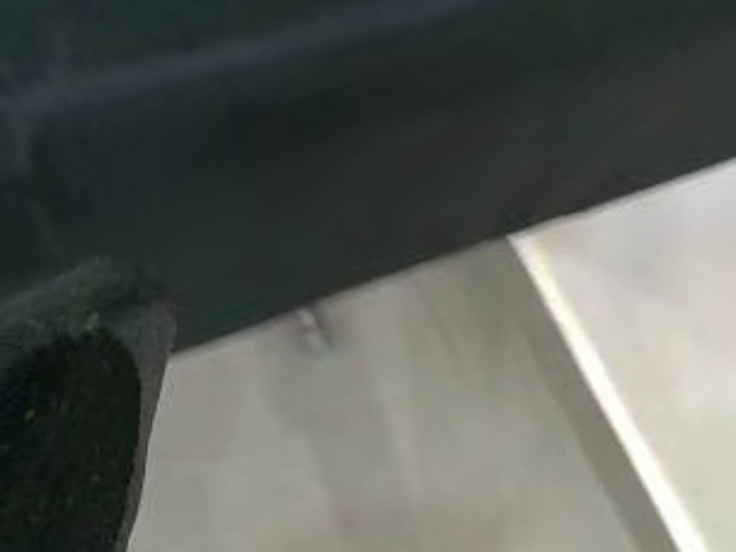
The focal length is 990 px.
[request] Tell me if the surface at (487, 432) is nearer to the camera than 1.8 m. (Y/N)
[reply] Y
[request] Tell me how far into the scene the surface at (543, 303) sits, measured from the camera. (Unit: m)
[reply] roughly 0.878 m
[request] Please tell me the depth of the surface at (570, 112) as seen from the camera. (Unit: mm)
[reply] roughly 270 mm
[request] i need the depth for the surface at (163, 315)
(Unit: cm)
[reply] roughly 9.9 cm
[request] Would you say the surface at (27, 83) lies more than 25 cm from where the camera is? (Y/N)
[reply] N
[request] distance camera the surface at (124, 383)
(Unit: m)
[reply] roughly 0.087 m
